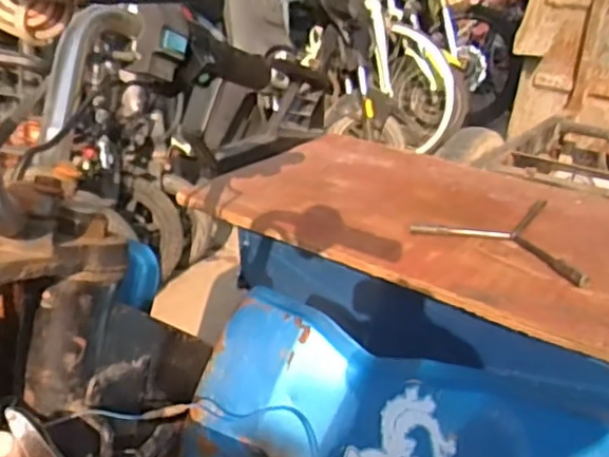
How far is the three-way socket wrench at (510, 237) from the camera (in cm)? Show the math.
Edges: (412, 225), (586, 282)
True span parallel to the image plane ≈ 24.8 cm
Span in pixels = √((586 - 412)² + (282 - 225)²) = 183 px
Focal length ≈ 660 px
Distance = focal length · true span / span in pixels = 660 · 24.8 / 183 = 89.4 cm
